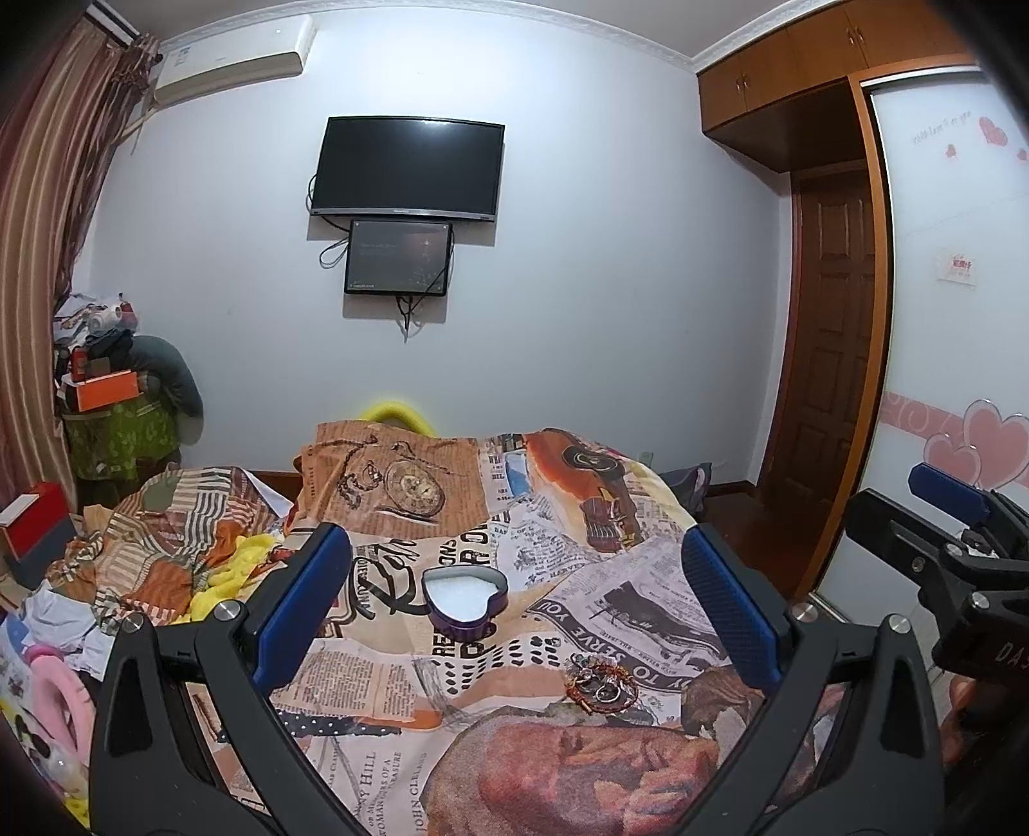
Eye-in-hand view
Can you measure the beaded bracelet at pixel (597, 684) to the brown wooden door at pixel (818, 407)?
204.1 centimeters
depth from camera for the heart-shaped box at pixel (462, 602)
40.2 centimeters
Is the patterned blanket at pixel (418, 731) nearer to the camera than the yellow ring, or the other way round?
The patterned blanket
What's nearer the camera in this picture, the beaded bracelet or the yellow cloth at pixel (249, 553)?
The beaded bracelet
